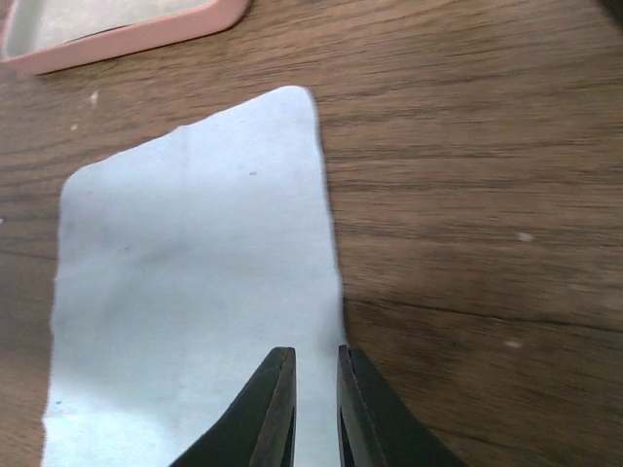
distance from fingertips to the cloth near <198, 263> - 68 mm
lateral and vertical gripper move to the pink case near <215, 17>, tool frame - 41 mm to the left, then 86 mm up
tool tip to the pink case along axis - 103 mm
